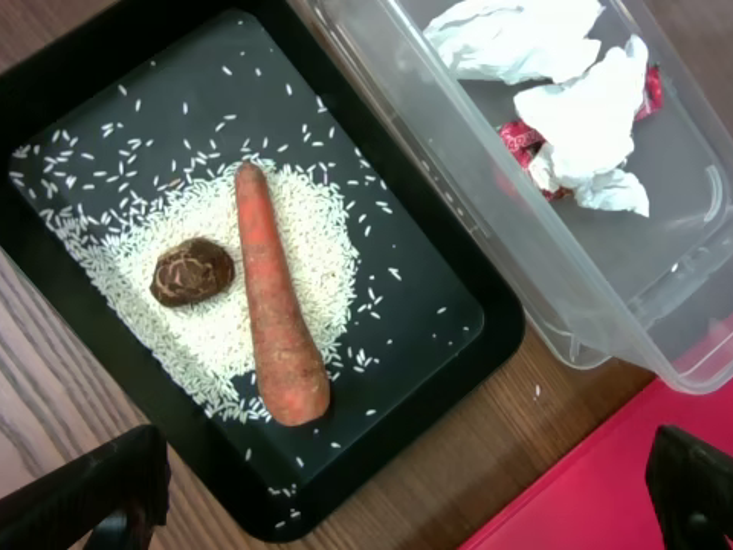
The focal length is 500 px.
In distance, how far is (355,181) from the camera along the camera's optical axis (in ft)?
0.98

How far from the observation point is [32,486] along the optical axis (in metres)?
0.07

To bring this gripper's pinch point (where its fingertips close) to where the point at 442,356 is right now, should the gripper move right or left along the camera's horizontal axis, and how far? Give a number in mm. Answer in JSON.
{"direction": "right", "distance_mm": 39}

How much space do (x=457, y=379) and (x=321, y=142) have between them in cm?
16.2

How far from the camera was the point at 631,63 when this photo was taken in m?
0.29

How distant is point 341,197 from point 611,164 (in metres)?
0.16

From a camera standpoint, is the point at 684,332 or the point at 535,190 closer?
the point at 535,190

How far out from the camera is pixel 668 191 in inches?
12.38

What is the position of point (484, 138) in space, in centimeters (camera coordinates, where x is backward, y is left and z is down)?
(-20.5, -5.0, -5.7)

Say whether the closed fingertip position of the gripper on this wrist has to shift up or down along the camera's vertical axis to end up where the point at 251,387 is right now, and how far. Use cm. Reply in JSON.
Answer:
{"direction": "down", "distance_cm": 3.0}

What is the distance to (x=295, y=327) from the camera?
26.6 centimetres

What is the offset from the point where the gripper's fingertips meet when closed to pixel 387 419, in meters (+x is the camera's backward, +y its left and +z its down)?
(-0.200, -0.005, 0.052)

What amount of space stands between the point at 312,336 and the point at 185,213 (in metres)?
0.10

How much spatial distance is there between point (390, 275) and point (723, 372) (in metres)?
0.18

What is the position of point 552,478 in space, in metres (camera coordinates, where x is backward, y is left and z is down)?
(-0.304, -0.118, 0.130)

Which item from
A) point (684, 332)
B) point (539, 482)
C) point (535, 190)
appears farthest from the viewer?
point (539, 482)

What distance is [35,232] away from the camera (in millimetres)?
282

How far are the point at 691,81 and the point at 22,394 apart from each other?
0.45 meters

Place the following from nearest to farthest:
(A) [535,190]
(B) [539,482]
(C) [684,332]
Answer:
(A) [535,190] < (C) [684,332] < (B) [539,482]

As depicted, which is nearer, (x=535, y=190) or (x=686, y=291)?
(x=535, y=190)

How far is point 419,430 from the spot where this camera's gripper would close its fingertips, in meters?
0.19

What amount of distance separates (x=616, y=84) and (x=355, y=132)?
159 mm

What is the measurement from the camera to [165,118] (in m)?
0.29

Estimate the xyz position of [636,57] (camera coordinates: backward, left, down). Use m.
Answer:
(-0.290, -0.166, -0.135)

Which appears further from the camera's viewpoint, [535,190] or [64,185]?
[64,185]

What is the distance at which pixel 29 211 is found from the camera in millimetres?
285

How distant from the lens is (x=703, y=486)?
0.241 ft
